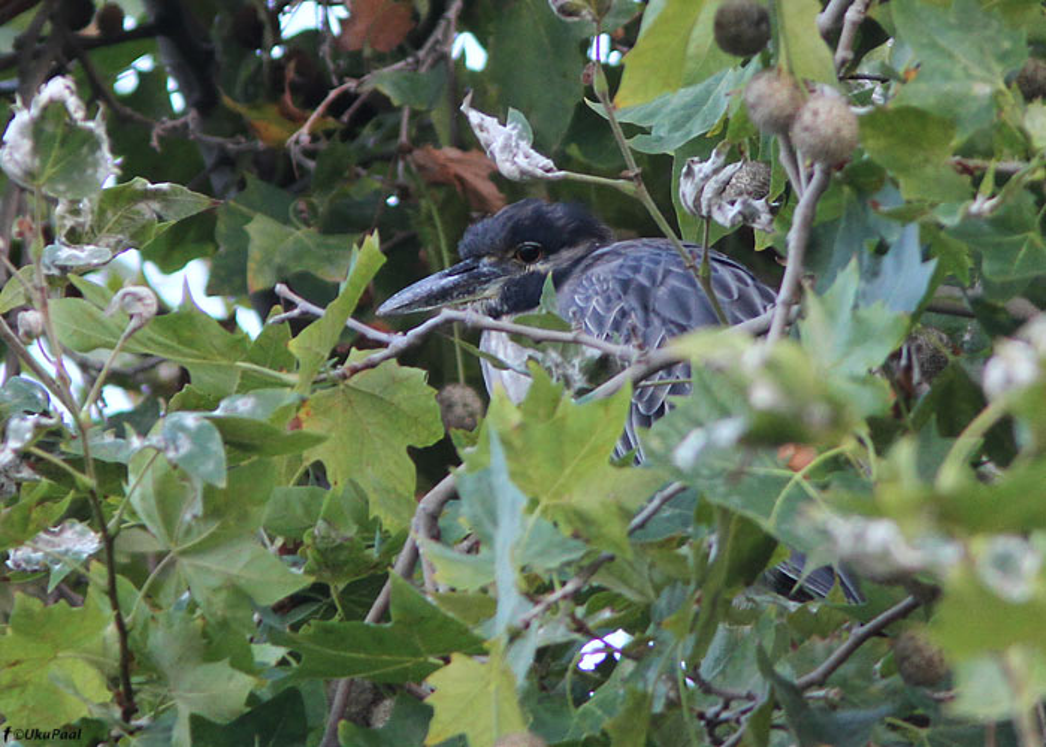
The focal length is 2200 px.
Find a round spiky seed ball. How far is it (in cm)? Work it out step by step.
Pixel: (825, 129)
Opposite edges: (819, 94), (831, 165)
Apparent span = sqrt((831 - 819)**2 + (165 - 94)**2) = 72 px
Real span ~ 3.4 cm
Distance from the camera = focal length * real span / apparent span = 2200 * 3.4 / 72 = 103.9 cm
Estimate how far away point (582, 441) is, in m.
1.035
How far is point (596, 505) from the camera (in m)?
1.037
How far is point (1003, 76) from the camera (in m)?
1.064
